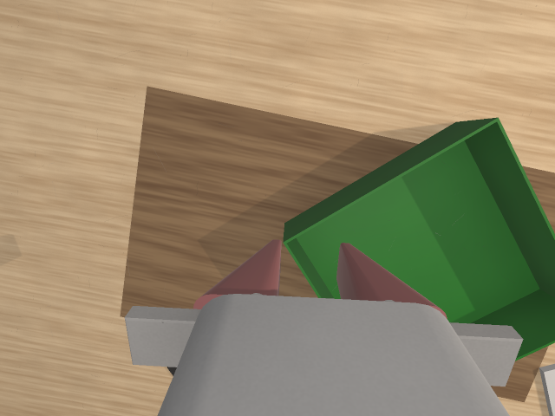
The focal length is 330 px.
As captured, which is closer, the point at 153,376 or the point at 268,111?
the point at 268,111

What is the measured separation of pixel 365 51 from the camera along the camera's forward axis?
286 millimetres

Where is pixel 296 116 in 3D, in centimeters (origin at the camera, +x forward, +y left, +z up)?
(30.0, -1.7, 8.3)

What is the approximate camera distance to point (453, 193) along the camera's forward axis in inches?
11.98

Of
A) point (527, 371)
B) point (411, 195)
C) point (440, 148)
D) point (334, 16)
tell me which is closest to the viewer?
point (440, 148)

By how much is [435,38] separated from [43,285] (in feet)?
1.47

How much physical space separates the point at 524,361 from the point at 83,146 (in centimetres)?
49.1

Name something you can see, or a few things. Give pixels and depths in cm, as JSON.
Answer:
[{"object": "bin", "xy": [445, 231], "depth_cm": 31.2}]

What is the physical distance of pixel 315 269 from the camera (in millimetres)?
322

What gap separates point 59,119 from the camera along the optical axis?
309 millimetres

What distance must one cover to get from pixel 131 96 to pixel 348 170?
8.32 inches

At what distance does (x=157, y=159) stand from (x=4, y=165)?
0.15 m

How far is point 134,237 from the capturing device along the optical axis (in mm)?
330

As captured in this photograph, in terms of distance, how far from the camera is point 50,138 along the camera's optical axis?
31.3 cm

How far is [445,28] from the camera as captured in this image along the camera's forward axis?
11.00 inches

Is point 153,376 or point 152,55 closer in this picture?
point 152,55

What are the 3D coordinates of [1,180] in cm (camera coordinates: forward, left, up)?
(32.4, 27.2, 2.7)

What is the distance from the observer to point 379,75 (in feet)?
0.95
